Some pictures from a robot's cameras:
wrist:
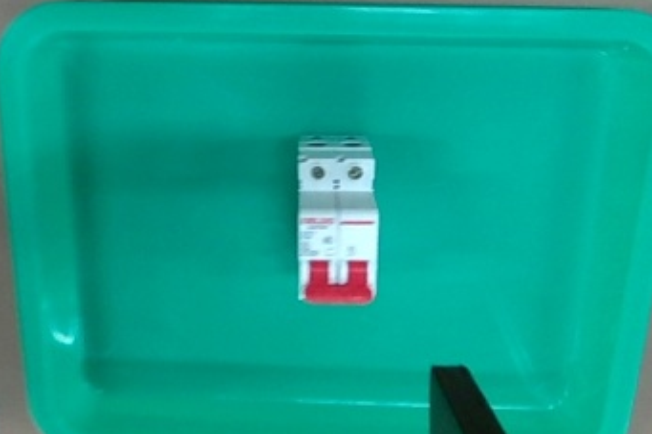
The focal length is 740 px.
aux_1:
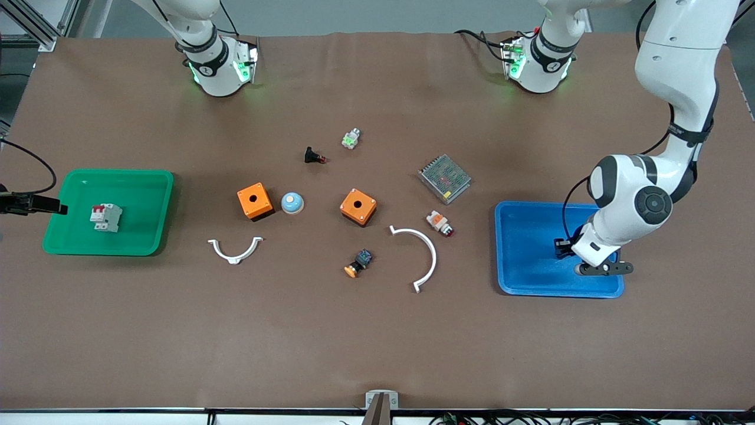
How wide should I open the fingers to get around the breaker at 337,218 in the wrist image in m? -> approximately 0.035 metres
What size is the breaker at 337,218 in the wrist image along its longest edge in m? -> approximately 0.075 metres
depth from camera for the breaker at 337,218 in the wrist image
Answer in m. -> approximately 0.331 metres
